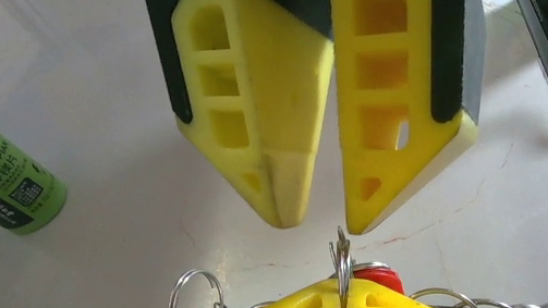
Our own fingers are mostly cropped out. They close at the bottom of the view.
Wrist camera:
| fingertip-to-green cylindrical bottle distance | 309 millimetres. |
